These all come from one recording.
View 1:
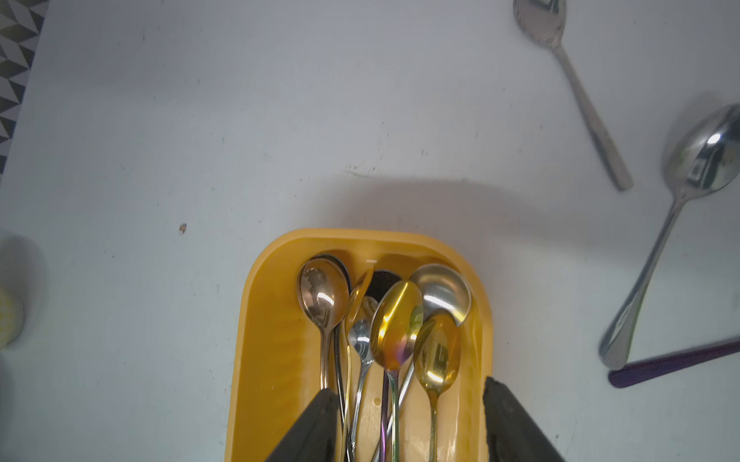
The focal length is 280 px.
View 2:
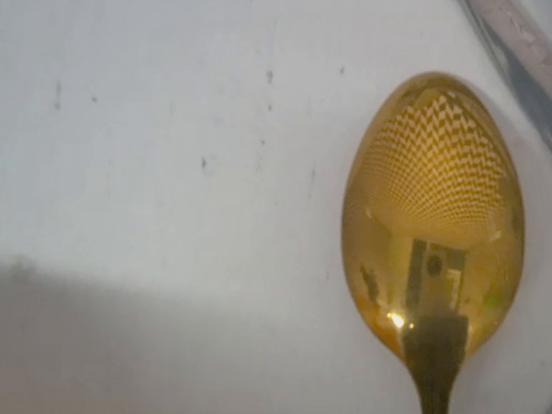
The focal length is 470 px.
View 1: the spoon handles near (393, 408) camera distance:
8.4 in
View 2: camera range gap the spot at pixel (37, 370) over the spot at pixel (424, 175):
1.2 in
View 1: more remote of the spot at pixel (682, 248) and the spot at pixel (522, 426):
The spot at pixel (682, 248)
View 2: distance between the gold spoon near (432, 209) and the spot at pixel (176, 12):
2.7 in
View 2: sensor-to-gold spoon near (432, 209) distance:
3.3 in
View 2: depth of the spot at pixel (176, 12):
4.4 in
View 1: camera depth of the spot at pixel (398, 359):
7.6 in
